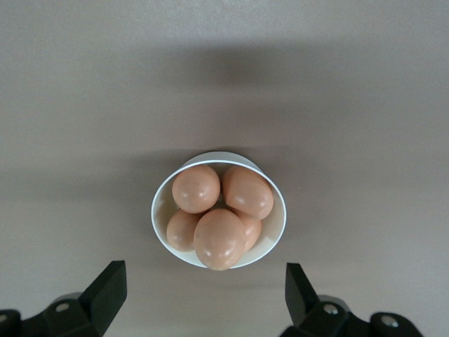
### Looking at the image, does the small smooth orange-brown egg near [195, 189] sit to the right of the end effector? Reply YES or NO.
NO

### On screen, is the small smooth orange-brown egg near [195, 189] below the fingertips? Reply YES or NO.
NO.

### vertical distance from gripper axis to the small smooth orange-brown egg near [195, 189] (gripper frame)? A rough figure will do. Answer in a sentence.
The up/down offset of the small smooth orange-brown egg near [195, 189] from the tool axis, in the gripper's own frame, is 4 cm up.

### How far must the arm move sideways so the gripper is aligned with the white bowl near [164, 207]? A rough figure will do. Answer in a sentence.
The lateral move that lines the hand up with the white bowl near [164, 207] is 5 cm left.

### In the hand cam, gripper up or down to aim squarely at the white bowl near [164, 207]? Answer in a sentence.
For the fingers to point right at the white bowl near [164, 207], the wrist-cam view says move up.

